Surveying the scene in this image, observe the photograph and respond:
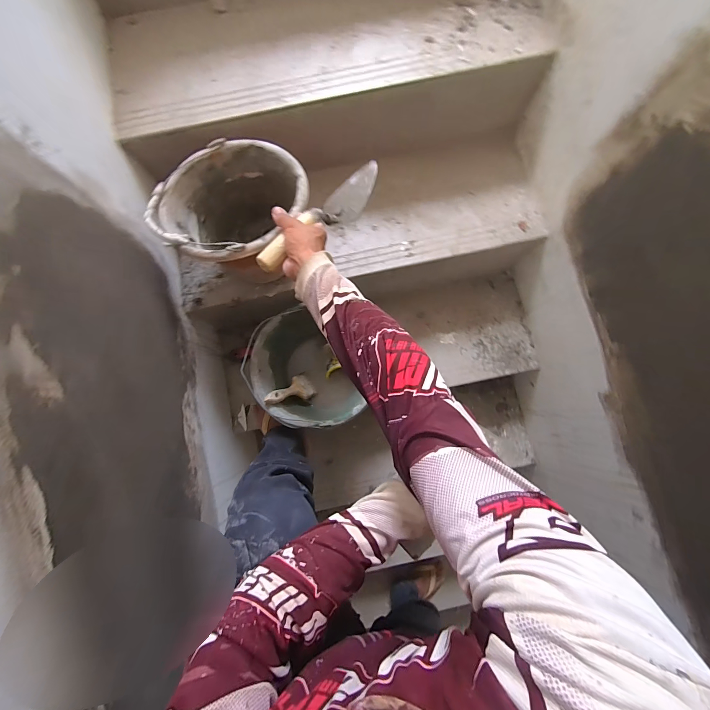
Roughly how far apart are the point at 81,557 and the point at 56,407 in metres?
0.184

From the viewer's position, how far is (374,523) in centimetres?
36.1

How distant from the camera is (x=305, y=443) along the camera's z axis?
919 mm

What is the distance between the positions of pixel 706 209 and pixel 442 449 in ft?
1.594

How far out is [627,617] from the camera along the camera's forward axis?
17.0 centimetres

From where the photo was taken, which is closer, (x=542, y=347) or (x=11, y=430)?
(x=11, y=430)

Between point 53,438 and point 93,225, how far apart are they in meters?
0.318

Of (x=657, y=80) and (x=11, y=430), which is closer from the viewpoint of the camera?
(x=11, y=430)

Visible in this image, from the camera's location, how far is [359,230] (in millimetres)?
727

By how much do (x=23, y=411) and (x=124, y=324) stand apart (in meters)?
0.202

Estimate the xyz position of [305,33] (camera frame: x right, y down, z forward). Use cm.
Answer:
(-9.3, -60.8, 59.9)

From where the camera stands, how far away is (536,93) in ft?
2.128

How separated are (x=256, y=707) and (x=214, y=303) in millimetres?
640

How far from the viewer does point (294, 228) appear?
46.1cm

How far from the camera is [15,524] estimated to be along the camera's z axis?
30.5cm

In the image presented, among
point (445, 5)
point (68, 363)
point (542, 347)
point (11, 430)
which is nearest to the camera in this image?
point (11, 430)

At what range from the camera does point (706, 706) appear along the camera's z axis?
146mm

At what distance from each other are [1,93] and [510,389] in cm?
119.3

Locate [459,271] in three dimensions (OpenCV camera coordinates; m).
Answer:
(0.293, -0.234, 0.885)

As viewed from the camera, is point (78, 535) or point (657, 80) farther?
point (657, 80)

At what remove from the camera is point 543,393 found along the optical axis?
0.861 metres

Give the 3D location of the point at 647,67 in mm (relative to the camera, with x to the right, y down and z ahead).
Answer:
(411, -404, 444)

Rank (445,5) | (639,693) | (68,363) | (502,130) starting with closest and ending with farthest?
(639,693) → (68,363) → (445,5) → (502,130)
